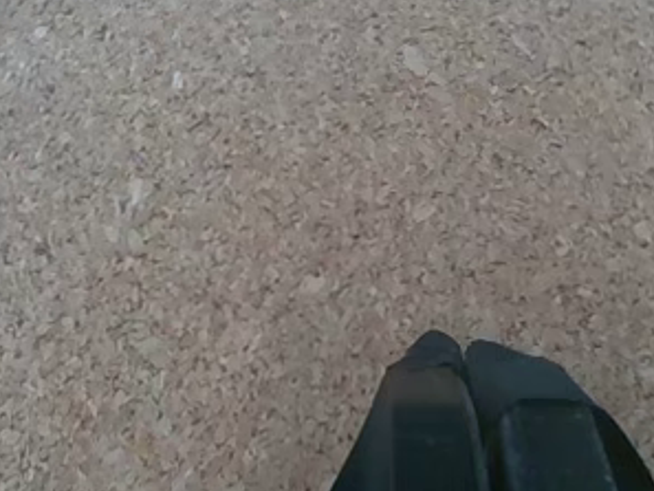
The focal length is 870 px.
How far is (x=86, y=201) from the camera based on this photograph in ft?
0.451

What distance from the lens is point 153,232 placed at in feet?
0.428

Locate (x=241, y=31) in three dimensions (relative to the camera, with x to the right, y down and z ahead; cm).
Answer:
(-1.5, -3.8, 15.7)

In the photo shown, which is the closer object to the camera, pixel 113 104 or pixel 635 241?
pixel 635 241

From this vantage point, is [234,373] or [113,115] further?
[113,115]

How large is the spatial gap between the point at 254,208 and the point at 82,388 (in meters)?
0.035

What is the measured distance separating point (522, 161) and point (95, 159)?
0.068 meters

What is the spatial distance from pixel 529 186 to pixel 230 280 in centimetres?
4.4

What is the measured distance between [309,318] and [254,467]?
0.022 metres

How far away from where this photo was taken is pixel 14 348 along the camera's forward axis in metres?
0.122

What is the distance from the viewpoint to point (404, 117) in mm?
135

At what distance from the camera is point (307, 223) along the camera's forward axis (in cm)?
12.5

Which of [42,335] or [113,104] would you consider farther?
[113,104]

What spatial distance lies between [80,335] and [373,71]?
0.062 m

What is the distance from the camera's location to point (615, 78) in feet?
0.429

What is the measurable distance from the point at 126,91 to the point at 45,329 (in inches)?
1.91

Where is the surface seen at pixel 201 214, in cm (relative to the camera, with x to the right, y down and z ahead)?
(-1.8, -0.4, 13.1)

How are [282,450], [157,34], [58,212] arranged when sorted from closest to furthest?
1. [282,450]
2. [58,212]
3. [157,34]

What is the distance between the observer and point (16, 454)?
0.111m

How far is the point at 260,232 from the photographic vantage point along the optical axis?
4.97 inches

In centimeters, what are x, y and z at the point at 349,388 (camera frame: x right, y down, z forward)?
(0.3, 1.8, 10.7)

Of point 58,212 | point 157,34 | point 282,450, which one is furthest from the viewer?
point 157,34

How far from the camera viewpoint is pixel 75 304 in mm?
125
